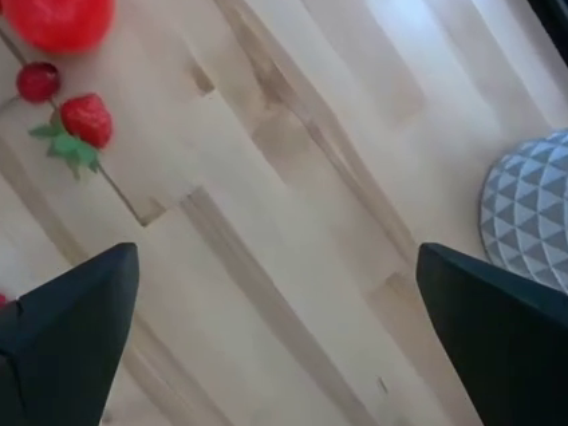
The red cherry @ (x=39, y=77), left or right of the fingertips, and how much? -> Approximately 124 mm left.
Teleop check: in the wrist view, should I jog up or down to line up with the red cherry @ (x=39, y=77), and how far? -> Nudge it 29 mm up.
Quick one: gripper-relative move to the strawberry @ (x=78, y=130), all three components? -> I'd say 100 mm left, 4 mm up and 126 mm forward.
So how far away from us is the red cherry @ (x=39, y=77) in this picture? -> It's 232 mm away.
